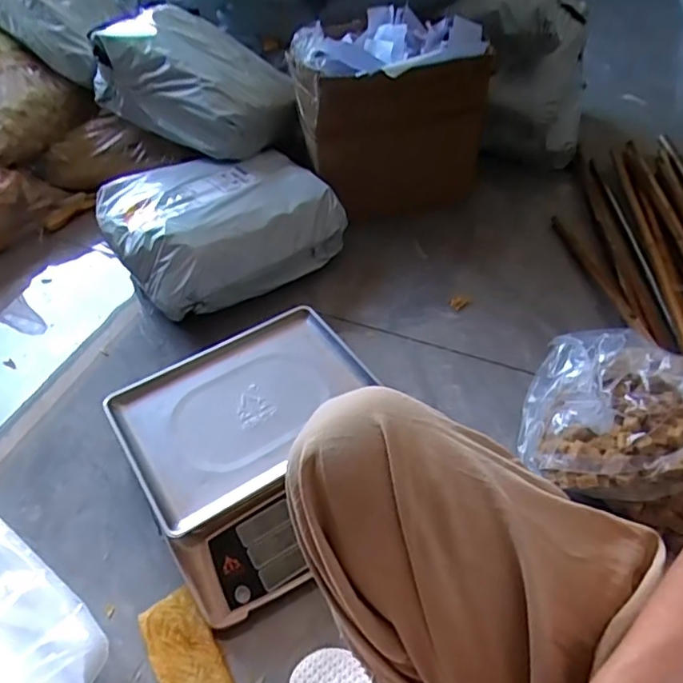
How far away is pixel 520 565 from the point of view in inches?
14.46

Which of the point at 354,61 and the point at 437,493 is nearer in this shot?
the point at 437,493

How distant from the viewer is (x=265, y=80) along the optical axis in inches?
46.45

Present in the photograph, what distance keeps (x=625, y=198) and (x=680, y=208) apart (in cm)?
11.8

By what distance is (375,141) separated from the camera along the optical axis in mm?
1211

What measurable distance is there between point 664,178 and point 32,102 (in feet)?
4.36

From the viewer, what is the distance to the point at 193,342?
1.03m

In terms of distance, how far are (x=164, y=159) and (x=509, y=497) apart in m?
1.11

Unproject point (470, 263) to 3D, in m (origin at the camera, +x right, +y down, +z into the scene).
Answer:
(0.241, -0.145, 1.088)

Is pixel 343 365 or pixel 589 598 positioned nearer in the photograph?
pixel 589 598

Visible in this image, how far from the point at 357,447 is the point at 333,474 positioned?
2.4 centimetres

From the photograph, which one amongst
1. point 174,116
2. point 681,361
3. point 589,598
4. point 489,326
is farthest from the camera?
point 174,116

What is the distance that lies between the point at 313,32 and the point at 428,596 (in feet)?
3.21

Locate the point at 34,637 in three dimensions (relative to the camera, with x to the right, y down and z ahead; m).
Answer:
(-0.346, 0.334, 0.659)

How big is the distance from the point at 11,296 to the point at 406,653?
1.11 meters

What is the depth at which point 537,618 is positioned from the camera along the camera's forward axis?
1.192 ft

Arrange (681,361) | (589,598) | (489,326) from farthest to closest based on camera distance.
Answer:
(489,326), (681,361), (589,598)

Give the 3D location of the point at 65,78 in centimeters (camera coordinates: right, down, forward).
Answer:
(-59.9, -57.1, 126.7)

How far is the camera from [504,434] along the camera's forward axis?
840mm

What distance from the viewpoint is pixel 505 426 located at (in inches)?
33.64

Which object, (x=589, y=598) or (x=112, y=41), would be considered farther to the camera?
(x=112, y=41)

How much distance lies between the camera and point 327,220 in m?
1.09

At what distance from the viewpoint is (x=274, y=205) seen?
102.9cm
